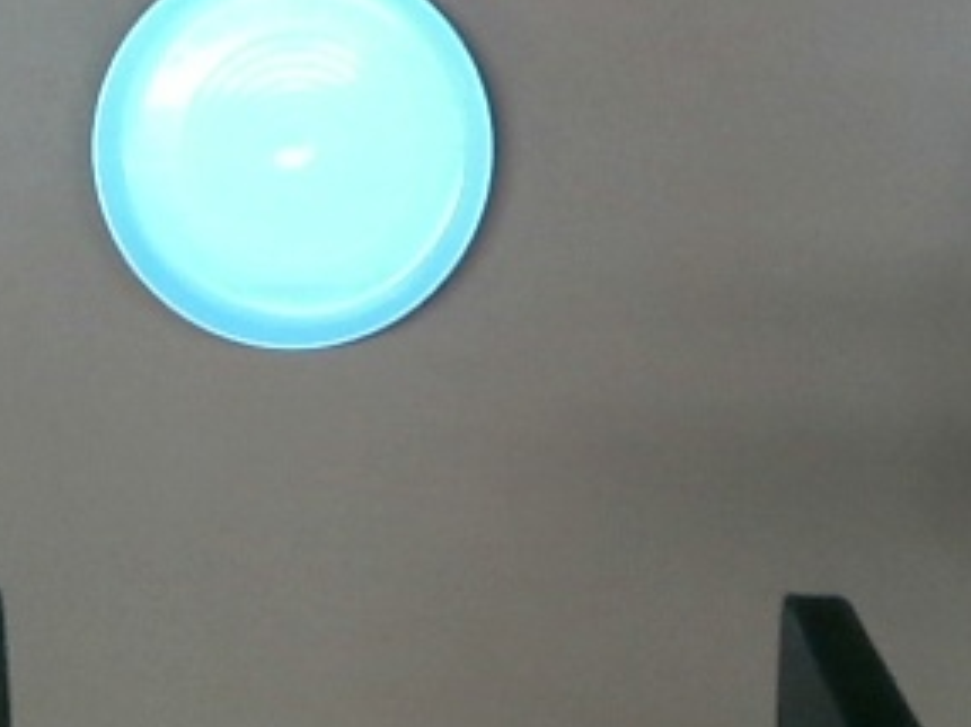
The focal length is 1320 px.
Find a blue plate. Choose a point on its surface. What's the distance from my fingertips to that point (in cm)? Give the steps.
Where the fingertips would meet: pixel (391, 668), depth ≈ 16.4 cm
Blue plate: pixel (292, 147), depth ≈ 62.3 cm
Ahead = object depth - fingertip depth = 62.3 - 16.4 = 45.9 cm
Right of the fingertips ≈ -7.6 cm
Down from the fingertips ≈ -7.5 cm
Straight-line distance = √(ahead² + right² + down²) = √(45.9² + (-7.6)² + (-7.5)²) = 47.1 cm
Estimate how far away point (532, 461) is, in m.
0.627
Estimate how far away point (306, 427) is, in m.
0.630
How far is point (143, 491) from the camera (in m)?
0.632
